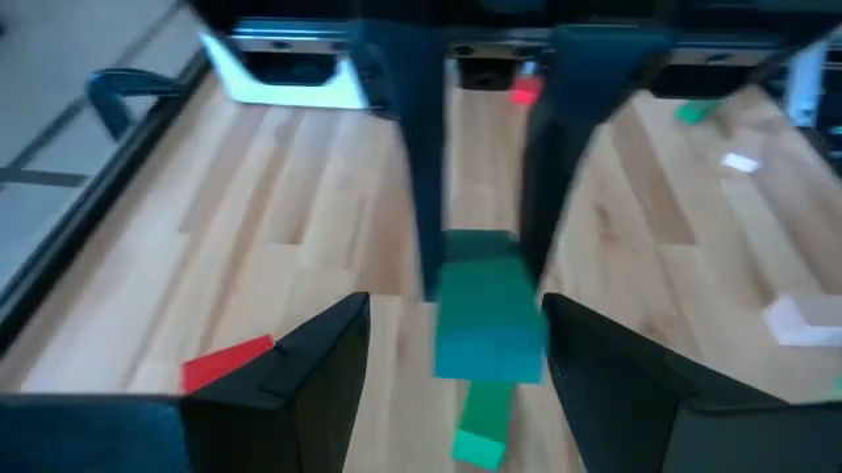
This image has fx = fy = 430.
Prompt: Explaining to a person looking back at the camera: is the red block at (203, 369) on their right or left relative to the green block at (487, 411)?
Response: right

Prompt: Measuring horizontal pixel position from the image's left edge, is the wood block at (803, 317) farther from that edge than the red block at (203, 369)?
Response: yes

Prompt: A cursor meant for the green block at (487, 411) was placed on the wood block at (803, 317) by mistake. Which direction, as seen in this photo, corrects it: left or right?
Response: left

